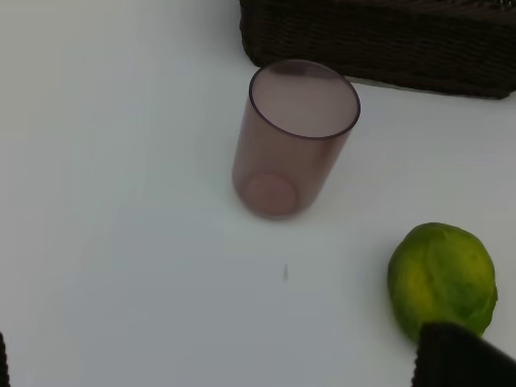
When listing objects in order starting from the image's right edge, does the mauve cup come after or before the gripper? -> Before.
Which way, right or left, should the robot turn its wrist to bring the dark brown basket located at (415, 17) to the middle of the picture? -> Right.
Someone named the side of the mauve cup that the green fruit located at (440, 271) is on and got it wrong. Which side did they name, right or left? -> Left.
